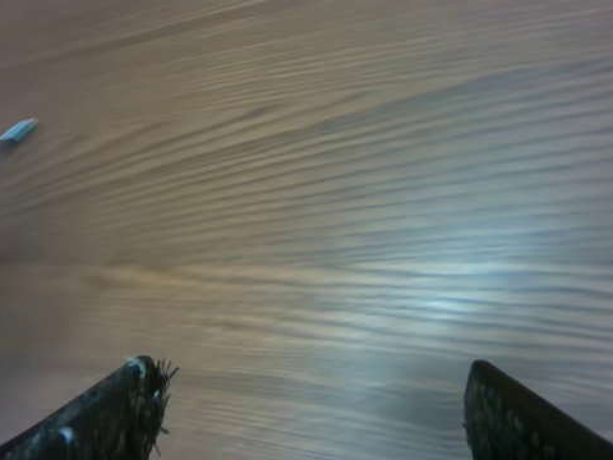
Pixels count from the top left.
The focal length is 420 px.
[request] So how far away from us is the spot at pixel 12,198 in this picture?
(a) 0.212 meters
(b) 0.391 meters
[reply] (b) 0.391 meters
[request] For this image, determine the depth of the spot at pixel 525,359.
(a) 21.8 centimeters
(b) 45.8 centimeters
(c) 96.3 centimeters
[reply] (a) 21.8 centimeters
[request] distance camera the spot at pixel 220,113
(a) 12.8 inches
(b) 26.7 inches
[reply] (a) 12.8 inches
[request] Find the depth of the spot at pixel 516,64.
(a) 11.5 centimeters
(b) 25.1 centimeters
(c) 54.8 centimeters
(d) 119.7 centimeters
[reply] (b) 25.1 centimeters
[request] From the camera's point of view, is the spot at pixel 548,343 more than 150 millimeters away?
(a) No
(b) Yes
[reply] (b) Yes
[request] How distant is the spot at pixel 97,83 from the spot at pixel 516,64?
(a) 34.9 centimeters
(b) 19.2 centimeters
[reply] (a) 34.9 centimeters
